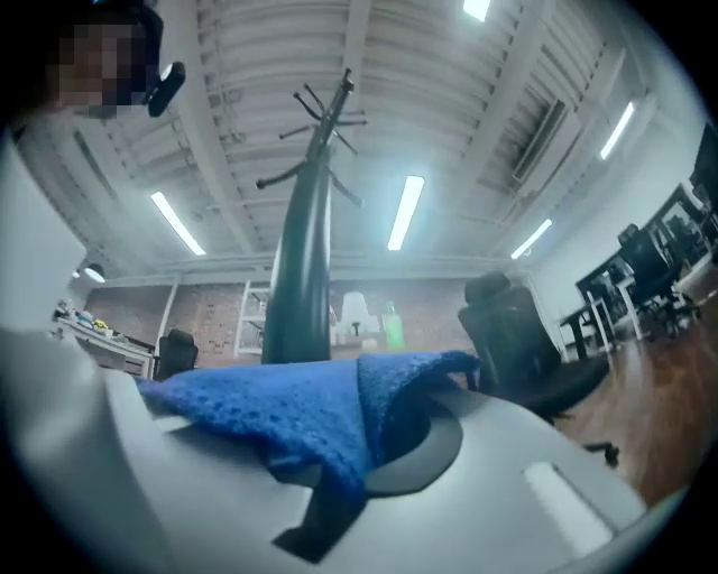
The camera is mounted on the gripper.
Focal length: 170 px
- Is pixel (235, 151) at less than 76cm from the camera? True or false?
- false
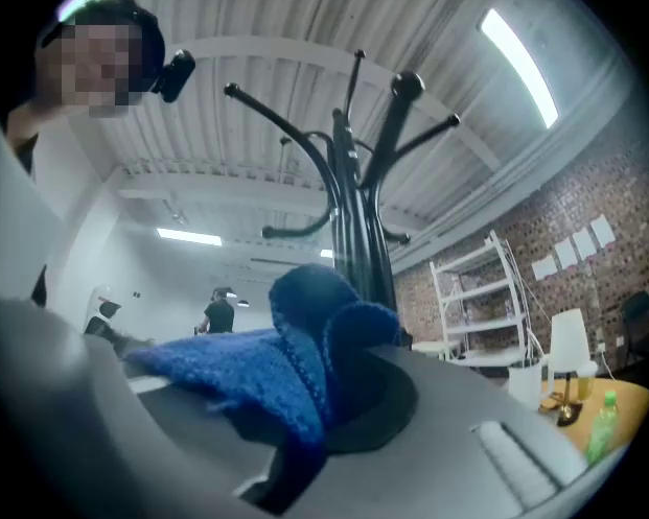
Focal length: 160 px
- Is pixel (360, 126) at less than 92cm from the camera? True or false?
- false
